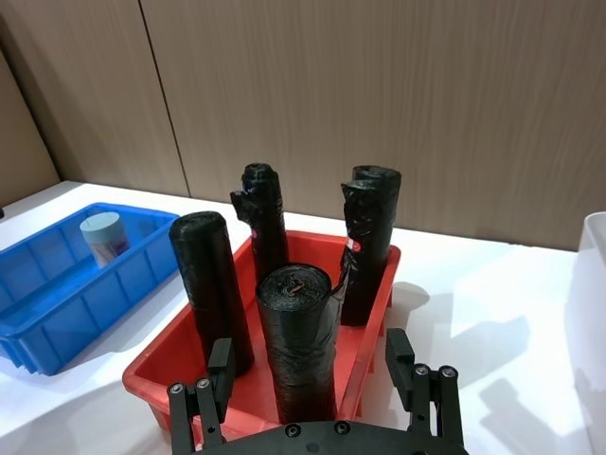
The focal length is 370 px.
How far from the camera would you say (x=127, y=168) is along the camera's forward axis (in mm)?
777

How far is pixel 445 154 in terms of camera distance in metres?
0.49

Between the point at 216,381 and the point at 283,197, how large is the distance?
0.52 m

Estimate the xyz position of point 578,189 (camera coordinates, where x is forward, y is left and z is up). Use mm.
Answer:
(447, -335, 47)

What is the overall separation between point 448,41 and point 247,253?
33.9cm

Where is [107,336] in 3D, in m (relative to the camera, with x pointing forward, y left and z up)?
(0.424, 0.222, -0.125)

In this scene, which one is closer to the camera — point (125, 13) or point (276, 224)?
point (276, 224)

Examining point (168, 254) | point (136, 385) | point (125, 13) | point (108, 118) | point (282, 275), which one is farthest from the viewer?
point (108, 118)

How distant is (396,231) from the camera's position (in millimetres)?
569

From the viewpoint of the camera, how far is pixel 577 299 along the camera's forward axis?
1.110 feet

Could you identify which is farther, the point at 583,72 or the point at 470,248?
the point at 470,248

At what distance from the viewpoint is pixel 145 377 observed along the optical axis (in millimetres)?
297

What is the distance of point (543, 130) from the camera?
17.00 inches

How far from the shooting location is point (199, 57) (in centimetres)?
58.0

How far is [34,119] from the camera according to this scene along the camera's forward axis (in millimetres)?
817

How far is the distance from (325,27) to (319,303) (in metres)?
0.41

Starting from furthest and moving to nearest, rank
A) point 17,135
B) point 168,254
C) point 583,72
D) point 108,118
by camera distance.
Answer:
point 17,135, point 108,118, point 168,254, point 583,72

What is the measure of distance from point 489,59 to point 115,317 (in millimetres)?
528

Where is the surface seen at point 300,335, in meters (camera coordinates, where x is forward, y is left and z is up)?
(0.204, 0.000, -0.059)

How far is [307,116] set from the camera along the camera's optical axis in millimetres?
552

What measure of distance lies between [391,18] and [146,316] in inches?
18.29

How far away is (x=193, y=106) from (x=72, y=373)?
0.44 metres

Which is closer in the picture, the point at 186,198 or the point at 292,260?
the point at 292,260
